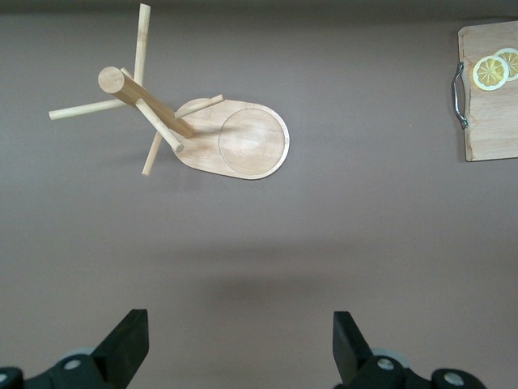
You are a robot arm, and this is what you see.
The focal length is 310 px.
[request] What is the rack at (203, 130)'s position relative to the fingertips, in the tool frame? (Unit: cm)
[reply] left: 9.5, up: 14.8 and forward: 41.2
